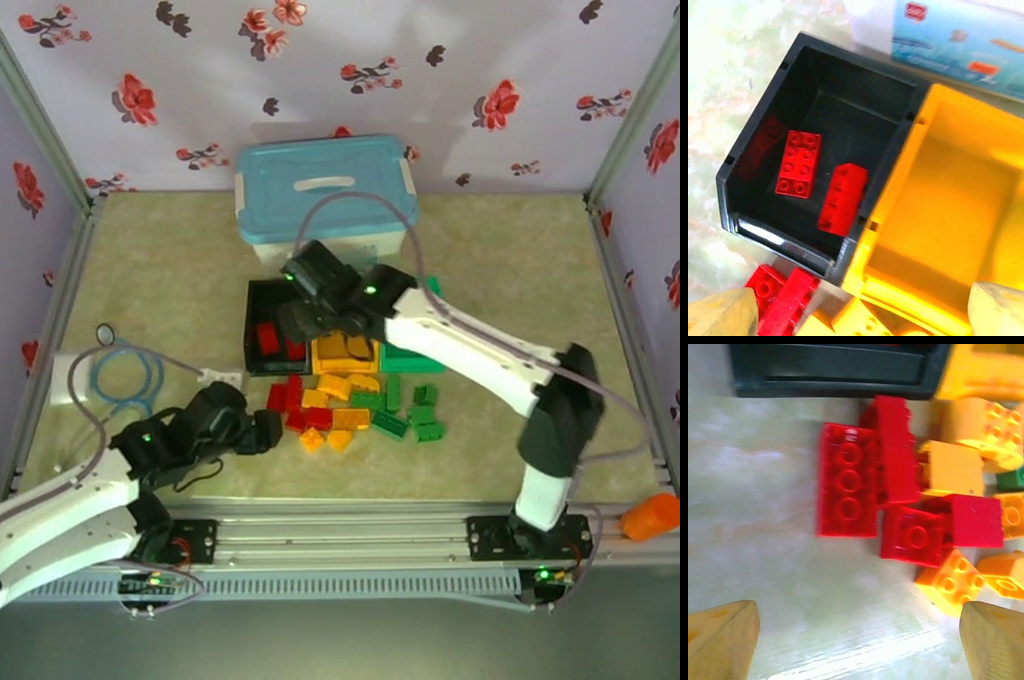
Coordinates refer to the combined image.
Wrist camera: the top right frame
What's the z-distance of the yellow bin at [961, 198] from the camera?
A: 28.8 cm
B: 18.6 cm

A

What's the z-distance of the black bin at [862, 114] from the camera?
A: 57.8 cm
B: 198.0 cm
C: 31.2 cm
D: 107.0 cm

C

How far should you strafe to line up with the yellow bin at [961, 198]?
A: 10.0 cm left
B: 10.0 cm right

B

